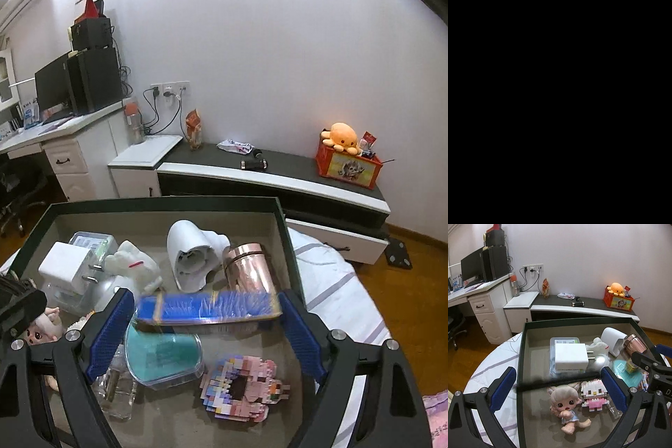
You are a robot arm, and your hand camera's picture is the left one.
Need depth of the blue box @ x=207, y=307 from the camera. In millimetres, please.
It's roughly 97 mm from the lens.
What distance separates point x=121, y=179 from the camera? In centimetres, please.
Roughly 106.8 cm from the viewpoint.
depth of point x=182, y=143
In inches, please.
Maybe 48.1 in.
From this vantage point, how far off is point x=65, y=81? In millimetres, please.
About 869 mm from the camera.
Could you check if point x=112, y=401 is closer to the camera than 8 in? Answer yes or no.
yes
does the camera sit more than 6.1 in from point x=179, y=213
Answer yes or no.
yes
